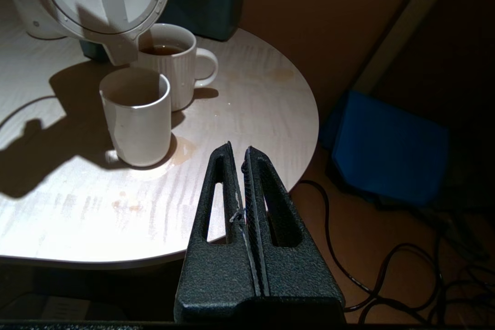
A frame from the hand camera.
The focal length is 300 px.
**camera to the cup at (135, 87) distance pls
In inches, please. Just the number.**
13.4

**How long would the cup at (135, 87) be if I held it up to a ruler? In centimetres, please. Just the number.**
11.5

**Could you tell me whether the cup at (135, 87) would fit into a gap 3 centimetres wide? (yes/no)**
No

